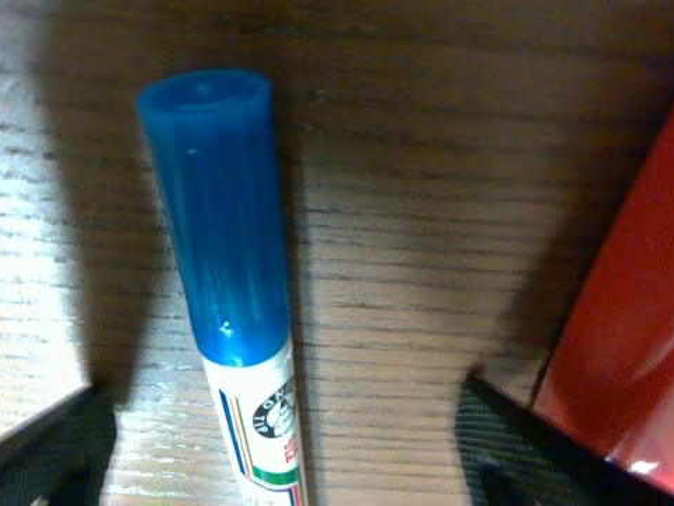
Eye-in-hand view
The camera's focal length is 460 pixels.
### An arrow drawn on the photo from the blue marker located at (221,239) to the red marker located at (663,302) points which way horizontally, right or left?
right

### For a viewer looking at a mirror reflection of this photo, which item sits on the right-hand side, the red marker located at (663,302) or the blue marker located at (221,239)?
the blue marker

